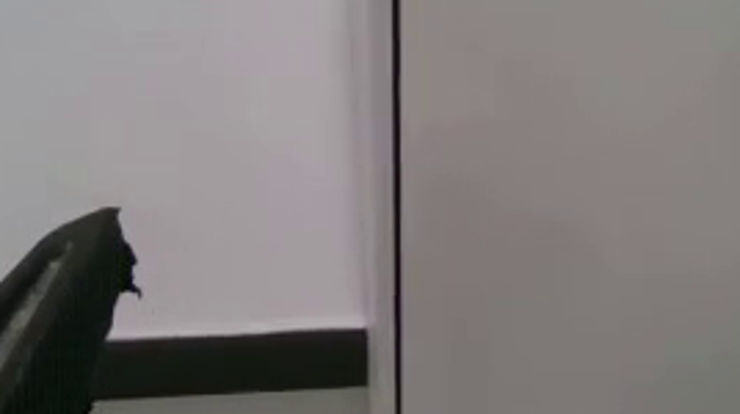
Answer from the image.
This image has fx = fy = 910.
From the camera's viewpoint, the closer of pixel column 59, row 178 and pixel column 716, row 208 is pixel column 716, row 208.
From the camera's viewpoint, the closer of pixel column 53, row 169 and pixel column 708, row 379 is pixel column 708, row 379.
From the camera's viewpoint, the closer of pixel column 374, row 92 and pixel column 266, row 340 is pixel column 374, row 92.
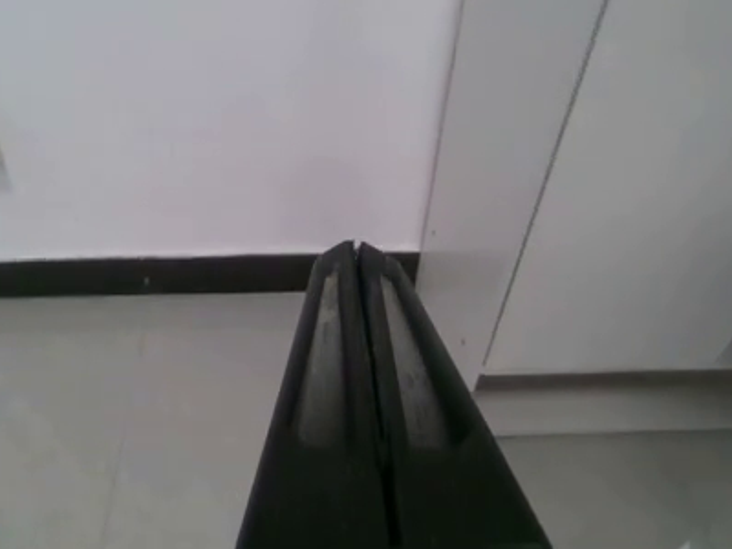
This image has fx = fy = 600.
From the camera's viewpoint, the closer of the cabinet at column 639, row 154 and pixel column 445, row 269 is the cabinet at column 639, row 154.
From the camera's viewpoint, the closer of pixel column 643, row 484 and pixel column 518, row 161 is pixel column 518, row 161.
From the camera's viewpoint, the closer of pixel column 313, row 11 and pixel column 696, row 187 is pixel column 696, row 187.
